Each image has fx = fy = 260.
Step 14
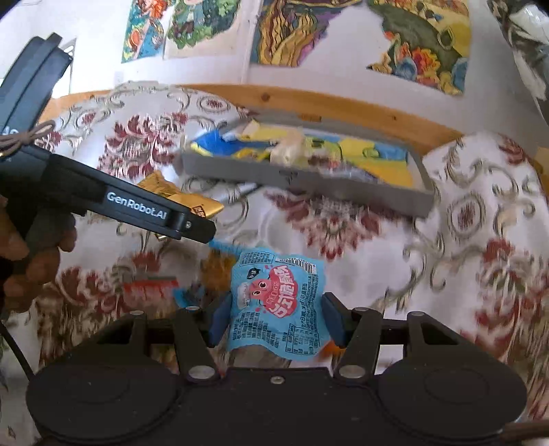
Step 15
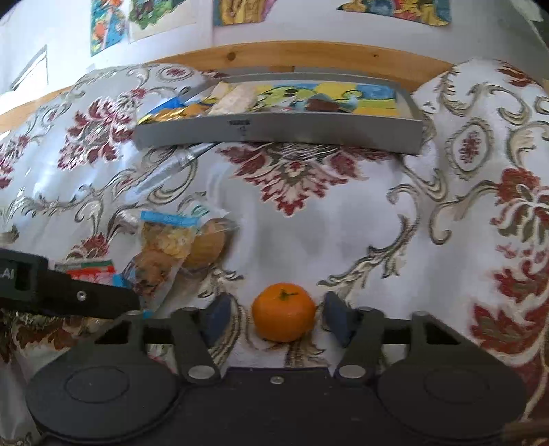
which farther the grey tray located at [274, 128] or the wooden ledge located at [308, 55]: The wooden ledge
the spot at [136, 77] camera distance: 35.9 centimeters
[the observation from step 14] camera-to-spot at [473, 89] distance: 38.6 centimeters
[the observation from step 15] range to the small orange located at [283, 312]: 13.5 centimeters
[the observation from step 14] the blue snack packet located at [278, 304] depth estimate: 13.0 centimeters
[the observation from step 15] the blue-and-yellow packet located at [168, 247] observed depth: 17.8 centimeters
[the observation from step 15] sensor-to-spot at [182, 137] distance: 28.2 centimeters
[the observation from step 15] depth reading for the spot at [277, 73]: 41.2 centimeters
